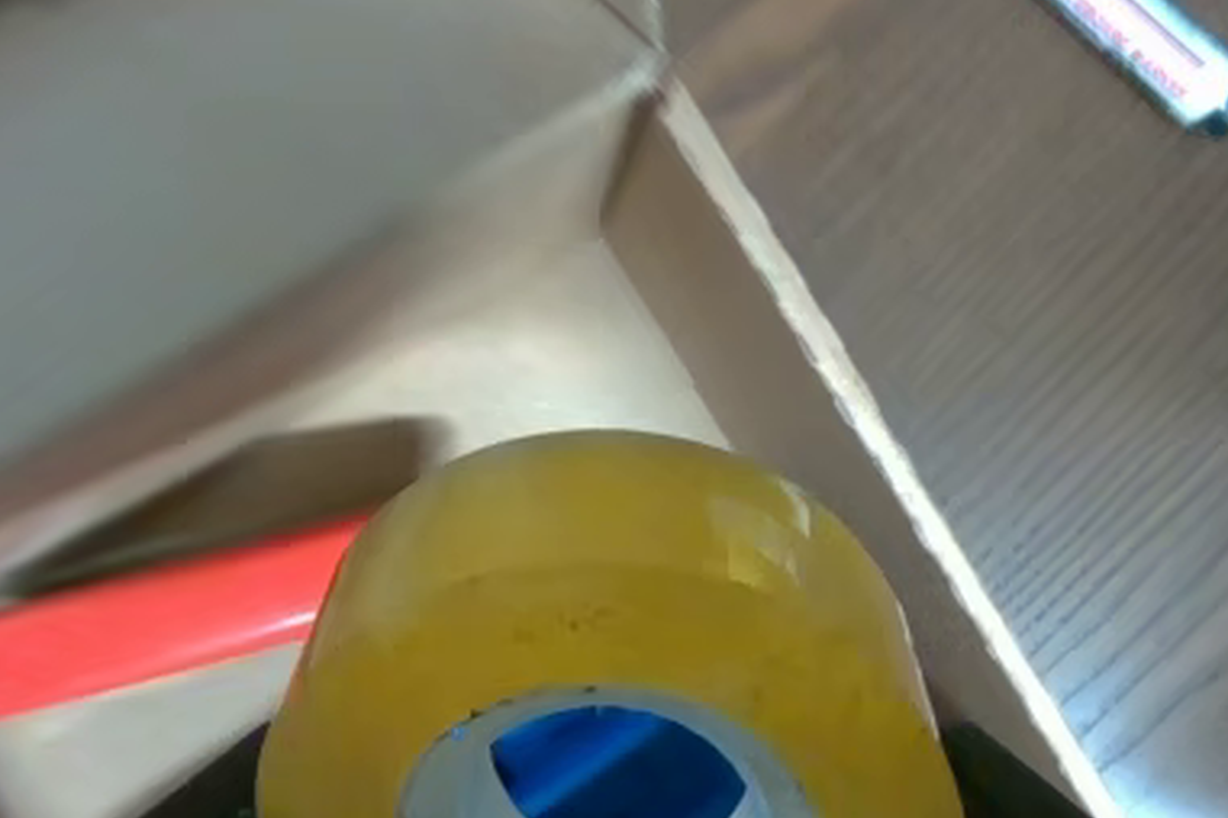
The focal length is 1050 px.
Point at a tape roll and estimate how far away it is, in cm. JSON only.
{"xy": [594, 571], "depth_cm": 6.7}
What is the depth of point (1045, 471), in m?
0.248
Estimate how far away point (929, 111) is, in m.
0.246
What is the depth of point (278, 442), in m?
0.233
